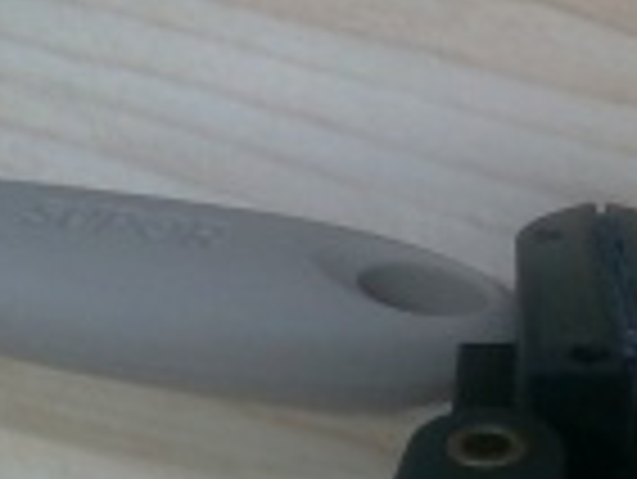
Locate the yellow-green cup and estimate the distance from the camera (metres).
I can't spot any yellow-green cup.

Guess how far the spatula handle @ x=65, y=295 is from the lens. (Unit: metres)
0.12 m, roughly.

Report the depth value at pixel x=124, y=377. (Unit: metres)
Estimated at 0.12 m.

